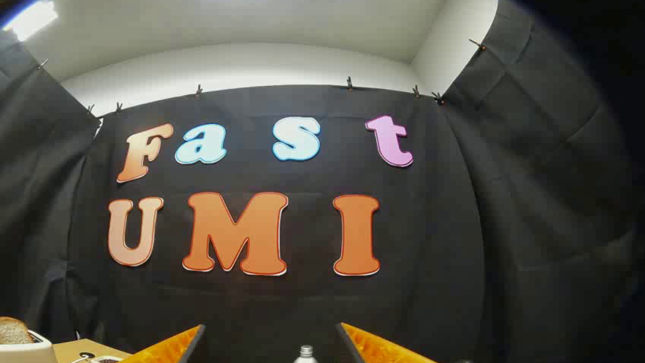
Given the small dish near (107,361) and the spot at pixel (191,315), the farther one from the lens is the spot at pixel (191,315).
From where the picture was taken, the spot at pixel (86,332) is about 49.5 cm away.
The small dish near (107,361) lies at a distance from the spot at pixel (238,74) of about 191.6 cm.
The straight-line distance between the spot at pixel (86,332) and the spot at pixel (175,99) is 148.7 cm.
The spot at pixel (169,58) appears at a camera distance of 165.3 cm.
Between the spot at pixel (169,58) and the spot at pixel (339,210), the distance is 209.4 cm.
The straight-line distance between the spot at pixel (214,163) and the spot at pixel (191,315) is 68.3 cm.
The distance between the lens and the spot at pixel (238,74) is 155.7 cm.
